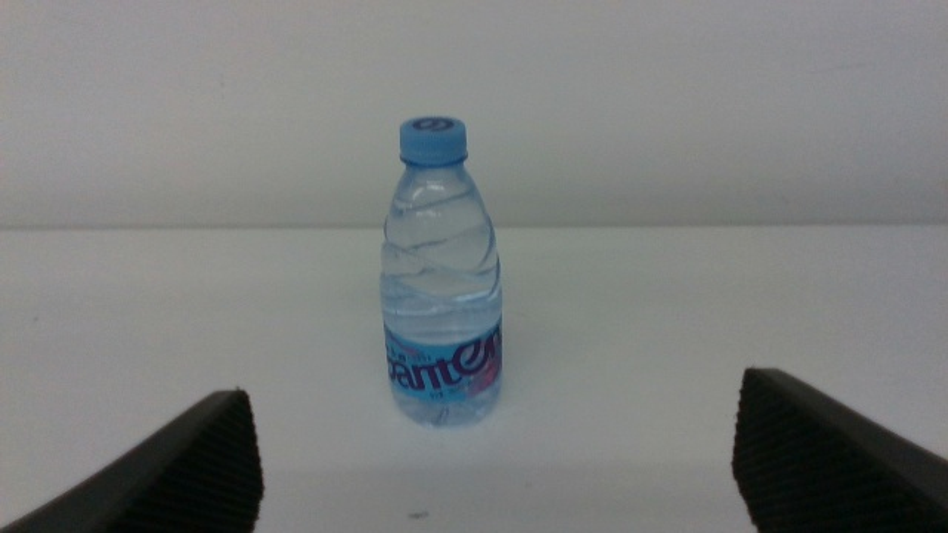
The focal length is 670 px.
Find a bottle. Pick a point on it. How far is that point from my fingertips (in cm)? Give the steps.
Where the fingertips would meet: pixel (505, 450), depth ≈ 11.9 cm
Bottle: pixel (439, 283), depth ≈ 31.5 cm
Forward = object depth - fingertip depth = 31.5 - 11.9 = 19.6 cm
Right of the fingertips ≈ -1.9 cm
Down from the fingertips ≈ -2.6 cm
Total distance = sqrt(forward^2 + right^2 + down^2) = sqrt(19.6^2 + (-1.9)^2 + (-2.6)^2) = 19.9 cm
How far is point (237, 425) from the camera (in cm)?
11.6
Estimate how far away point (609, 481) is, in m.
0.337
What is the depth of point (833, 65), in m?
0.556
